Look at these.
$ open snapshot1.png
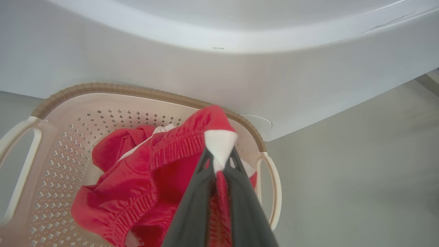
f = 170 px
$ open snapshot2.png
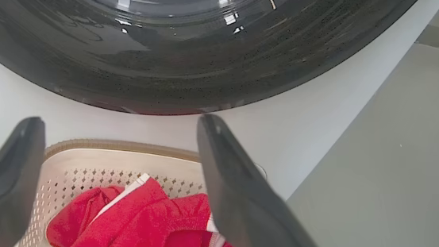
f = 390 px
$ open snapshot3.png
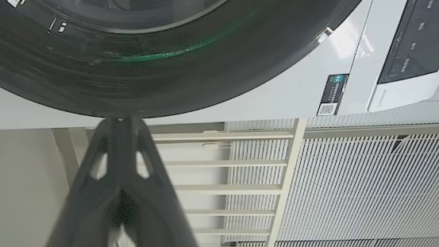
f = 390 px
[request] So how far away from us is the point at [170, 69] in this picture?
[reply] Close to 41.7 centimeters.
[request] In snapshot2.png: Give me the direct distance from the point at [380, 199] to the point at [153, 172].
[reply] The distance is about 52.5 centimeters.
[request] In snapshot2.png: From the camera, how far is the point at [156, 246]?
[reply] 43.9 centimeters or so.
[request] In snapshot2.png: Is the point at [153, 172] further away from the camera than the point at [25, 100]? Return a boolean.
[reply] True
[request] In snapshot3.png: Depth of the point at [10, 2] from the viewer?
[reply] Somewhere near 34.9 centimeters.
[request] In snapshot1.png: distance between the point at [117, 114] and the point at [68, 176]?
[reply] Close to 9.9 centimeters.
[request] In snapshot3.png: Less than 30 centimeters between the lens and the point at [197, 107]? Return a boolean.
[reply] False
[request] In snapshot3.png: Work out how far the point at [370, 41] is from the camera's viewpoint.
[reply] The camera is 46.4 centimeters from the point at [370, 41].
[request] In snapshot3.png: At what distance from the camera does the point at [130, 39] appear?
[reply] Around 41.0 centimeters.
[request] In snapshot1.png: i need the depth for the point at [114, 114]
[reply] The point at [114, 114] sits about 23.4 centimeters away.
